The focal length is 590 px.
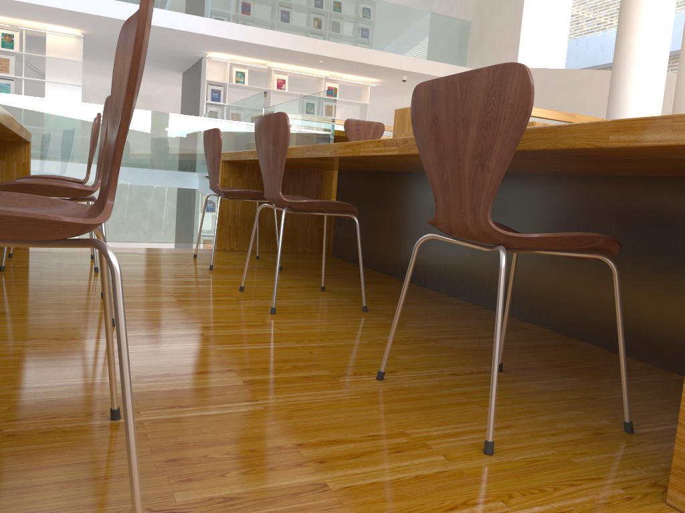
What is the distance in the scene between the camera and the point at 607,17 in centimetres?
772

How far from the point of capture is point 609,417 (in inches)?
51.0

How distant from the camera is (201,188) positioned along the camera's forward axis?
144 inches

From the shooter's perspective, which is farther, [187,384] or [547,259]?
[547,259]

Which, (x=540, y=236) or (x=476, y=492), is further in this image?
(x=540, y=236)

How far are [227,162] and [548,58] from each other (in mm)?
6647

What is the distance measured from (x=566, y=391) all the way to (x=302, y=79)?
1002cm

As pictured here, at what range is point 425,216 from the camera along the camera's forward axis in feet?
9.46

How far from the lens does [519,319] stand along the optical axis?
227cm

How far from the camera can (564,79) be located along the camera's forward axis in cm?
805

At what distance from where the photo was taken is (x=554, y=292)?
212cm

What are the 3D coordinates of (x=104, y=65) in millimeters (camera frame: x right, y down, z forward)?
(-4358, -3512, 10871)

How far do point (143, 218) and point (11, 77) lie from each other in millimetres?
6105

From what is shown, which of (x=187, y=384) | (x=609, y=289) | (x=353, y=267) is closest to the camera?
(x=187, y=384)

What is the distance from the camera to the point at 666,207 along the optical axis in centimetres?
173

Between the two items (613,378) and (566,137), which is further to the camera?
(613,378)

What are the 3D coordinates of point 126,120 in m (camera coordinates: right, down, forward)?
(-0.26, -0.16, 0.71)

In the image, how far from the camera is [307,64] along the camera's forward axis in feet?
30.8

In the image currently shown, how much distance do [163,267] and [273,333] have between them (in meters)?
1.28

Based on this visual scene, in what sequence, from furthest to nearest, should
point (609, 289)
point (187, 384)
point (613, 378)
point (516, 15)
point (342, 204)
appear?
point (516, 15) > point (342, 204) > point (609, 289) > point (613, 378) > point (187, 384)

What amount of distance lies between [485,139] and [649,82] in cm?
458

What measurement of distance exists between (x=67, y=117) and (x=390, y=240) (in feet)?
6.18

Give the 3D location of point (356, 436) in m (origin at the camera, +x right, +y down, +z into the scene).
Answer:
(0.03, 0.33, 1.09)
